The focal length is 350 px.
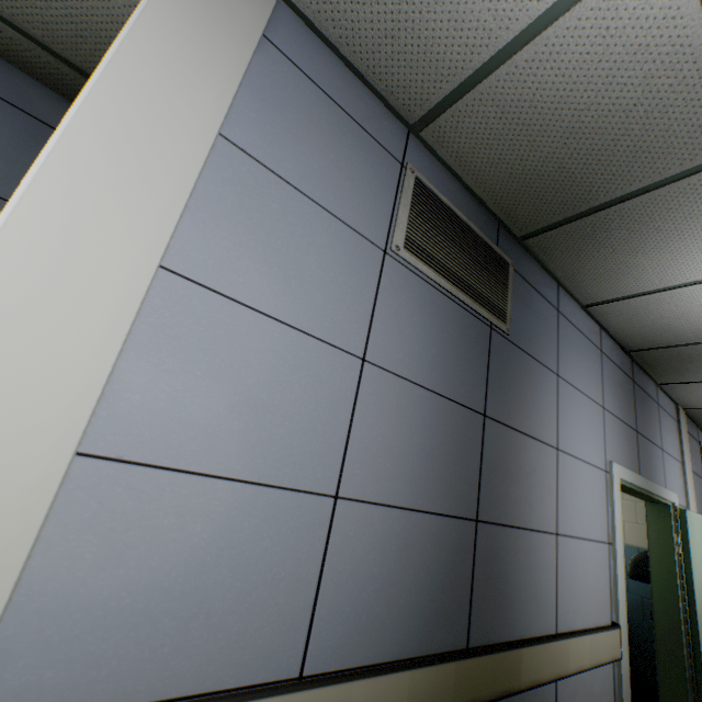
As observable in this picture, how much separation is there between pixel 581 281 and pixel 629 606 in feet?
13.1

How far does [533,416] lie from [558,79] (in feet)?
5.34

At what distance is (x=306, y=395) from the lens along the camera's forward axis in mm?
1147

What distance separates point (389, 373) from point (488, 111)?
1234 millimetres

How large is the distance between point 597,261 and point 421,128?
146cm

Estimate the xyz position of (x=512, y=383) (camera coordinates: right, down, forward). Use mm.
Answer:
(912, 182, 1978)

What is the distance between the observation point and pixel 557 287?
2.58 meters

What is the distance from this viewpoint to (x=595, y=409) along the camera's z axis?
106 inches

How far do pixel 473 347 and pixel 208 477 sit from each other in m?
1.36

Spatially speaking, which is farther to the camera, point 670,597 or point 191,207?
point 670,597

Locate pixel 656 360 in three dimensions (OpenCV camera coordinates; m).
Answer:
(2.91, 0.09, 3.34)

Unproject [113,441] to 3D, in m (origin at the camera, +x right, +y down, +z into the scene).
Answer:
(-0.55, 0.21, 0.81)

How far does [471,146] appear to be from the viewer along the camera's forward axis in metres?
1.71

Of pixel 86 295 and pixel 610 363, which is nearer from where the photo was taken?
pixel 86 295

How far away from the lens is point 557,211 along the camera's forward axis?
196 centimetres

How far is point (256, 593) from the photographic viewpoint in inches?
37.8

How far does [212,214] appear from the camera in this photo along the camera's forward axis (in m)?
1.04

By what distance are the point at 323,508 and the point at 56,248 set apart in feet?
3.23

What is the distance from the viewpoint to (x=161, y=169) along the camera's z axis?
937 millimetres

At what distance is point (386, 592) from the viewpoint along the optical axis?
1.23m

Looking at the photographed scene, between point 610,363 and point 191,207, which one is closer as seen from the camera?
point 191,207

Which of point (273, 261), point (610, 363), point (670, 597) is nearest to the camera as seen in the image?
point (273, 261)

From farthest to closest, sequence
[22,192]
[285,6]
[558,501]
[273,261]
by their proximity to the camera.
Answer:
1. [558,501]
2. [285,6]
3. [273,261]
4. [22,192]
